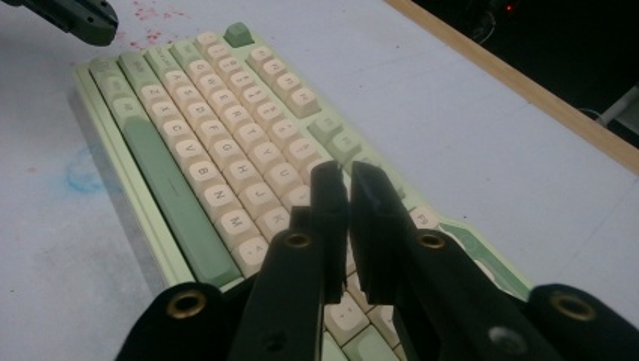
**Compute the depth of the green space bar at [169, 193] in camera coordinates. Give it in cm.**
Looks like 17 centimeters.

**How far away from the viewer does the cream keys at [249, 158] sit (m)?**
0.20 meters.

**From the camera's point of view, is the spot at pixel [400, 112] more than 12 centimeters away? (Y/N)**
Y

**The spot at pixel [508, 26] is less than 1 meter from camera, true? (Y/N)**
N

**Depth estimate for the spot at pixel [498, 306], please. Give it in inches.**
I'd estimate 2 inches.

